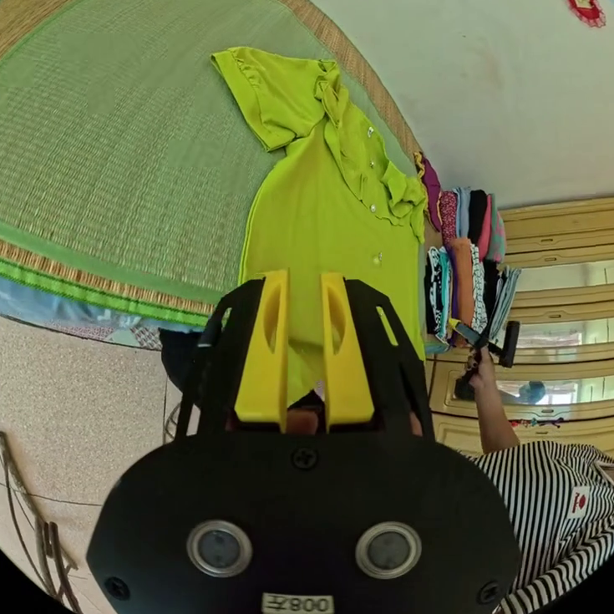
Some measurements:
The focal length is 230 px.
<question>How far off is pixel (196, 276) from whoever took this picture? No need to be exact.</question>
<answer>26 cm</answer>
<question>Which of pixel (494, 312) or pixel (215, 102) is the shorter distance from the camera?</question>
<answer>pixel (215, 102)</answer>
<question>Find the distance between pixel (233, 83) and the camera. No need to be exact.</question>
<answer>26 cm</answer>
